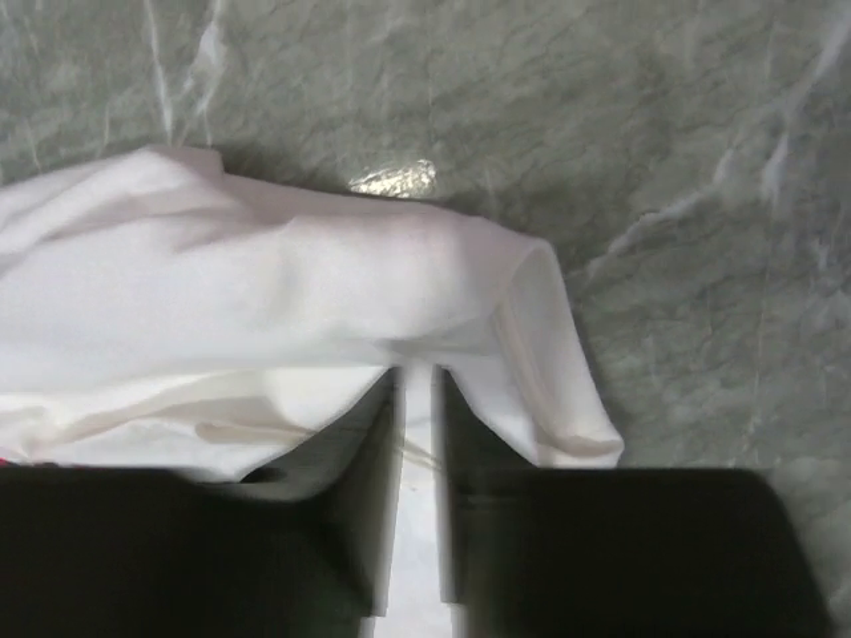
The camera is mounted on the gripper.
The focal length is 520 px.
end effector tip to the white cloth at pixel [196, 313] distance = 0.100 meters
